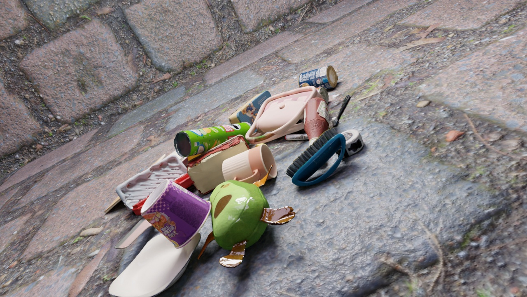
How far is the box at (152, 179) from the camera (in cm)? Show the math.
Opposite edges: (120, 199), (187, 159)
Physical size across the line of sight ≈ 20.9 cm
Size in pixels = √((187 - 120)² + (199 - 159)²) = 78 px
Focal length ≈ 380 px
Depth = focal length × physical size / size in pixels = 380 × 20.9 / 78 = 101.8 cm
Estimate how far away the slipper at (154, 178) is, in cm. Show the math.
Opposite edges: (121, 199), (186, 158)
Physical size across the line of sight ≈ 23.1 cm
Size in pixels = √((186 - 121)² + (199 - 158)²) = 77 px
Depth = focal length × physical size / size in pixels = 380 × 23.1 / 77 = 114.0 cm
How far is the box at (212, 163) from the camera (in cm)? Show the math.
Opposite edges: (191, 179), (249, 147)
Physical size across the line of sight ≈ 17.0 cm
Size in pixels = √((249 - 191)² + (179 - 147)²) = 66 px
Depth = focal length × physical size / size in pixels = 380 × 17.0 / 66 = 97.9 cm
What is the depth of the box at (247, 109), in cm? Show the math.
Opposite edges: (230, 123), (270, 93)
Physical size across the line of sight ≈ 16.1 cm
Size in pixels = √((270 - 230)² + (123 - 93)²) = 50 px
Depth = focal length × physical size / size in pixels = 380 × 16.1 / 50 = 122.4 cm
